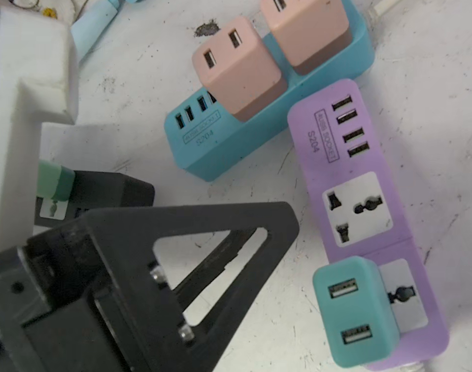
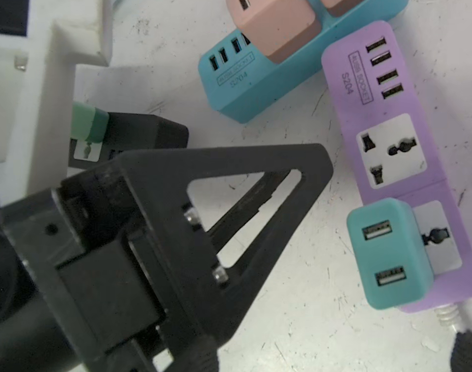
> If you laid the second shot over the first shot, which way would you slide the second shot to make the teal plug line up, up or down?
Down
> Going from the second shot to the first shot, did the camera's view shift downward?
No
